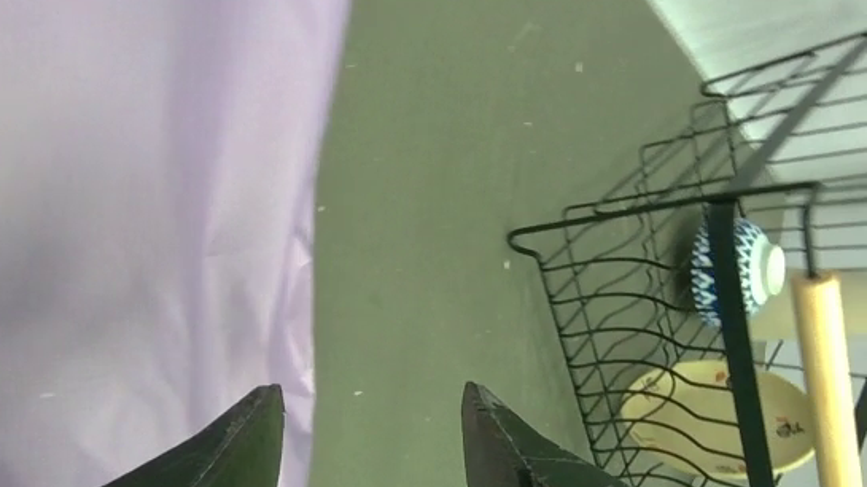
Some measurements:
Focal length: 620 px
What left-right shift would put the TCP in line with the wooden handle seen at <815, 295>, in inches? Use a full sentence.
To be in line with the wooden handle seen at <815, 295>, the fingertips should slide 8.2 inches to the right.

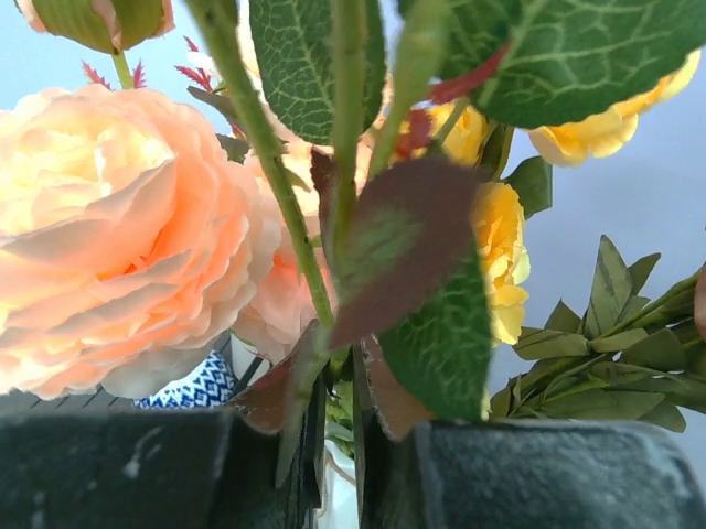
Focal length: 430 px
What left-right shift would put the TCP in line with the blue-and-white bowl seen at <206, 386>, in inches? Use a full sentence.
To be in line with the blue-and-white bowl seen at <206, 386>, the fingertips should slide 6.2 inches to the left.

